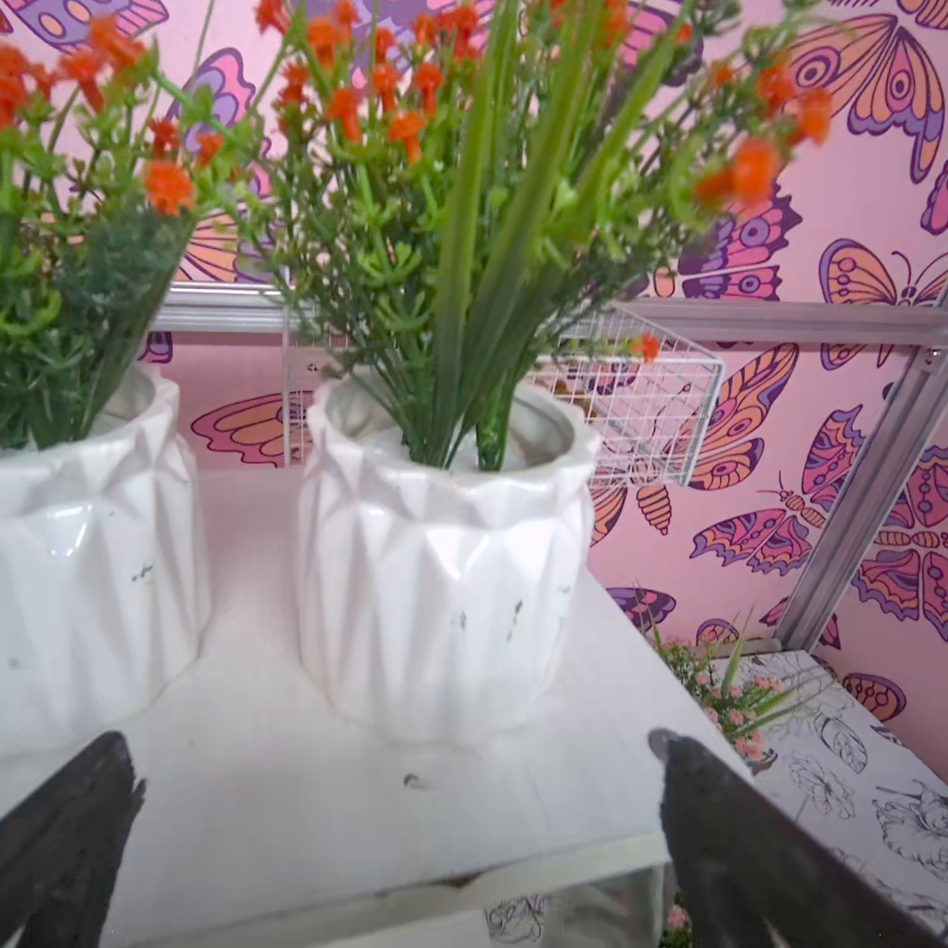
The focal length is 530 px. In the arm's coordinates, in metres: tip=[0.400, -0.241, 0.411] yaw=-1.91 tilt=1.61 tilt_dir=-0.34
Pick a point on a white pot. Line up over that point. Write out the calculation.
White pot: at (16, 574)
Going straight down, the gripper lands at: (381, 936)
Gap right in the image ≈ -0.090 m
Gap up in the image ≈ 0.035 m
Image right, in the arm's axes = (cos(yaw), sin(yaw)) = (cos(-1.91), sin(-1.91)) = (-0.333, -0.943)
Image up, in the arm's axes = (-sin(yaw), cos(yaw)) = (0.943, -0.333)
Move = gap right × image right + gap up × image up = -0.090 × (-0.333, -0.943) + 0.035 × (0.943, -0.333) = (0.063, 0.073) m
New position = tip + move = (0.400, -0.241) + (0.063, 0.073) = (0.463, -0.168) m
Distance to move = √(0.063² + 0.073²) = 0.096 m
Lined up before the move (within 0.02 m)? 0.096 ≥ 0.02, so no
